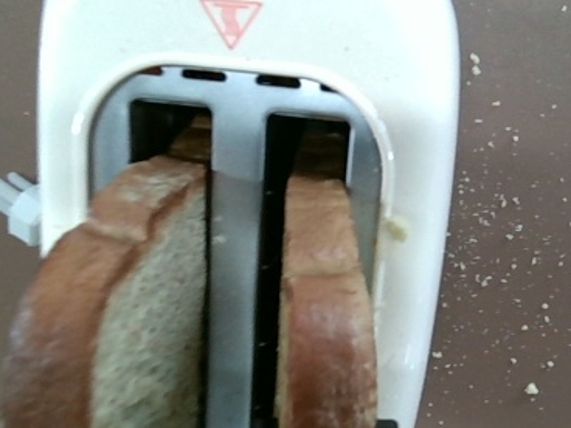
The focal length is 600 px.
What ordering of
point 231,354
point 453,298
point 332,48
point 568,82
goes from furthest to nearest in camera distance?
point 453,298 > point 568,82 > point 231,354 > point 332,48

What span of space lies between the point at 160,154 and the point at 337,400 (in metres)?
0.113

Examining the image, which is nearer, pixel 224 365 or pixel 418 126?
pixel 418 126

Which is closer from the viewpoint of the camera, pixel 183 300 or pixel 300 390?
pixel 300 390

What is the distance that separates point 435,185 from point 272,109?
0.174 ft

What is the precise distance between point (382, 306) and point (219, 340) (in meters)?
0.056

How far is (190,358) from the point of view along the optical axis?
7.60 inches

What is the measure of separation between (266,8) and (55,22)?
6.1 centimetres

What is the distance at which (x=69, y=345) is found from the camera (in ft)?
0.419

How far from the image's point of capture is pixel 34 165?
0.372 metres

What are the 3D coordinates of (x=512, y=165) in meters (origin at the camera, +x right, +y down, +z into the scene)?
(0.126, -0.027, 0.321)

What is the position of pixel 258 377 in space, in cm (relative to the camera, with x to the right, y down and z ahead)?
(-0.9, 5.6, 20.6)

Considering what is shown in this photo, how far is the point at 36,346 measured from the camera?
0.128m

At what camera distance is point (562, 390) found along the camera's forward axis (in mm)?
346

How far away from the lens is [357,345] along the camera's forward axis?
0.383 ft

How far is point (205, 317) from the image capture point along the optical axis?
0.204 meters

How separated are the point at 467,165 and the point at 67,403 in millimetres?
255

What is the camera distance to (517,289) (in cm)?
33.7

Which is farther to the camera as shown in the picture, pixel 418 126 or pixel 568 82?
pixel 568 82

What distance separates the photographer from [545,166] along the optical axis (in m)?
0.318

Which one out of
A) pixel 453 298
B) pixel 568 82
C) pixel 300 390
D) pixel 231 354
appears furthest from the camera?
pixel 453 298

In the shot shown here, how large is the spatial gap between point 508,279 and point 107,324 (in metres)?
0.264

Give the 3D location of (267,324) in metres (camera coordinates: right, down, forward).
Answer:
(-0.006, 0.037, 0.204)
